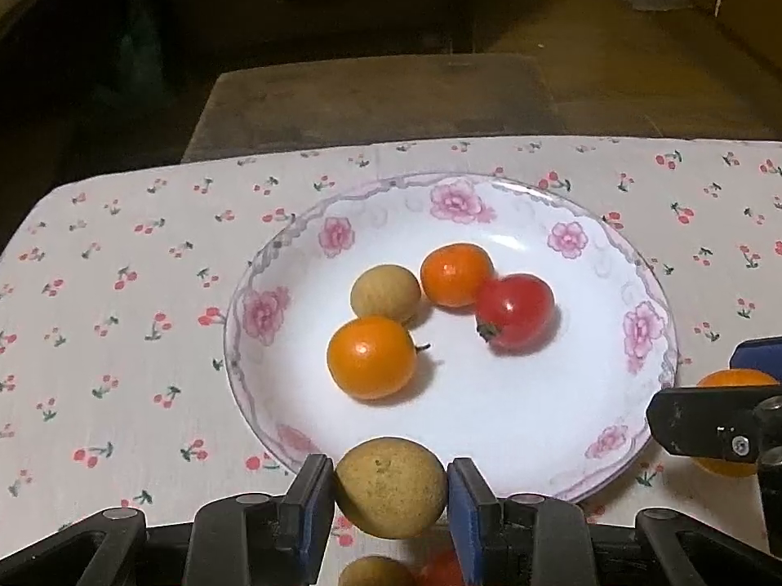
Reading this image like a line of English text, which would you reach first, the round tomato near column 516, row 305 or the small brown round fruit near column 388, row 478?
The small brown round fruit

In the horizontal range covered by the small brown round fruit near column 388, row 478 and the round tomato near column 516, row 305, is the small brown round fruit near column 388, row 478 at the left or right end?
Left

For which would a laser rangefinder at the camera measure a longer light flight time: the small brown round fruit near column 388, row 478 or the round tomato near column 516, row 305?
The round tomato

